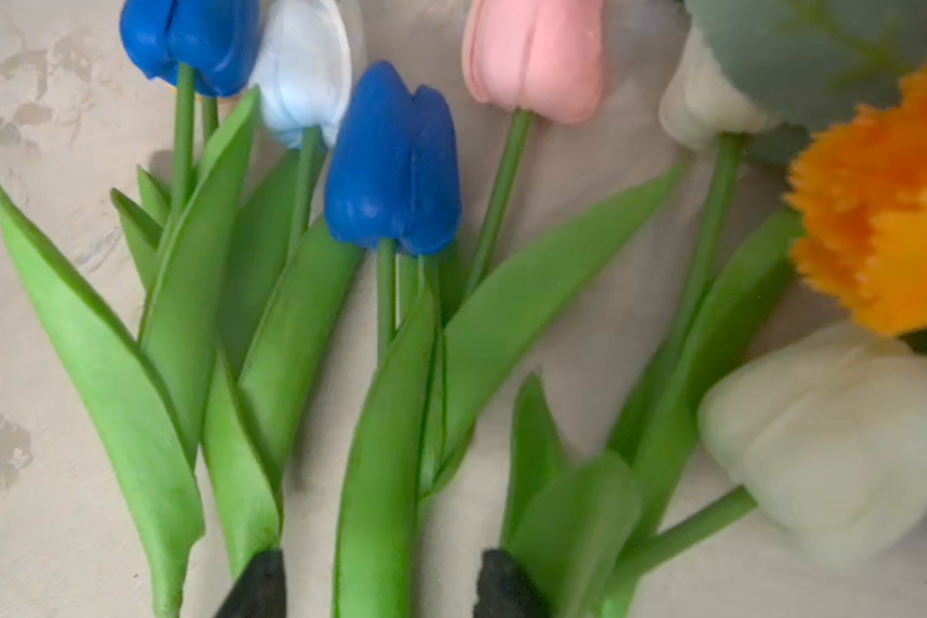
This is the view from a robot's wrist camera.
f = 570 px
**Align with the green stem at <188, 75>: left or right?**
left

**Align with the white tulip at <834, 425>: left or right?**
right

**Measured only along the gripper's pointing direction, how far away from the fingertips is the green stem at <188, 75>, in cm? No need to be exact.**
9 cm

